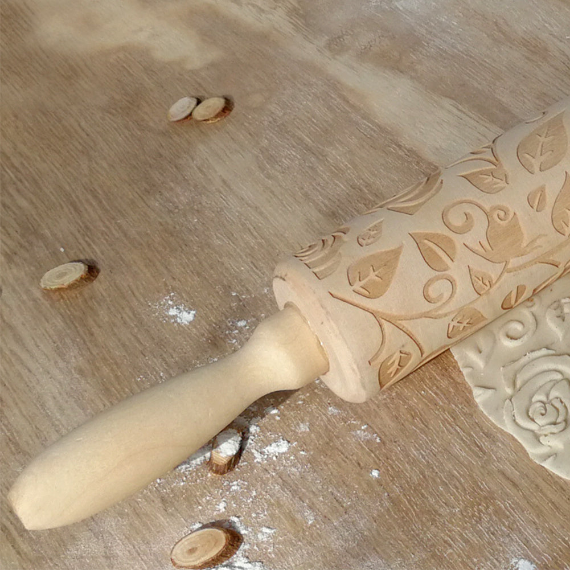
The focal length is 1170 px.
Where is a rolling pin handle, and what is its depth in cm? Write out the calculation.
Location: (161, 425)
Opposite edges: (15, 511), (314, 336)
Size in pixels = √((314 − 15)² + (511 − 336)²) = 346 px
Actual size ≈ 9.5 cm
Depth = focal length × actual size / size in pixels = 1170 × 9.5 / 346 = 32.1 cm
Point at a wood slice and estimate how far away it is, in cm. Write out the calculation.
Location: (66, 275)
Opposite edges: (39, 282), (90, 269)
Size in pixels = √((90 − 39)² + (282 − 269)²) = 53 px
Actual size ≈ 1.8 cm
Depth = focal length × actual size / size in pixels = 1170 × 1.8 / 53 = 39.7 cm
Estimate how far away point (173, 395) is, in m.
0.325
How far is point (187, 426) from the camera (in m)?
0.323
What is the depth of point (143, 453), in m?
0.317
